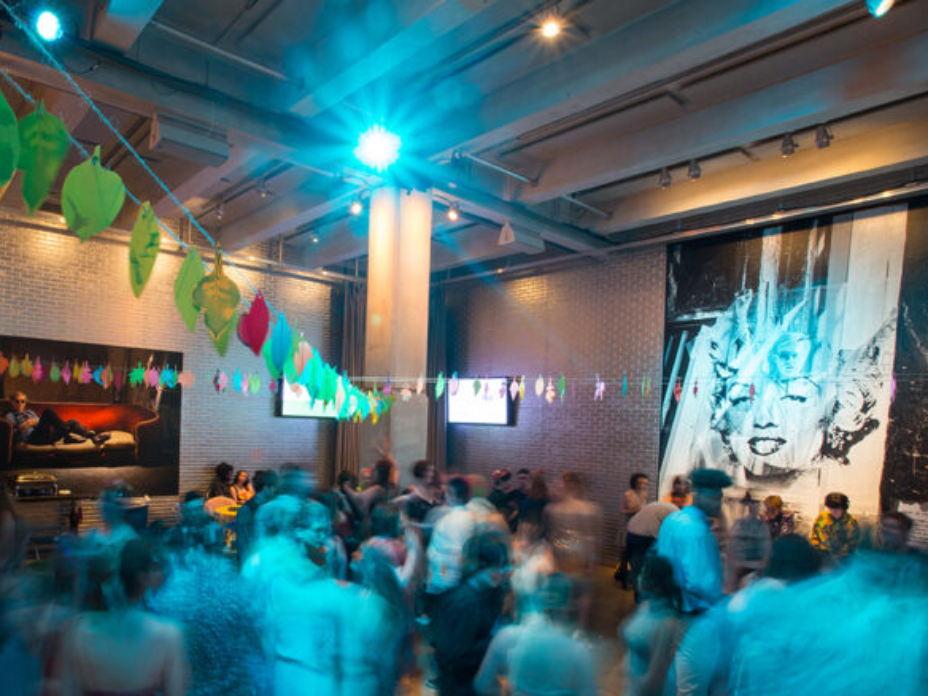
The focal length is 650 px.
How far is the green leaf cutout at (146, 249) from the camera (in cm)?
231.2
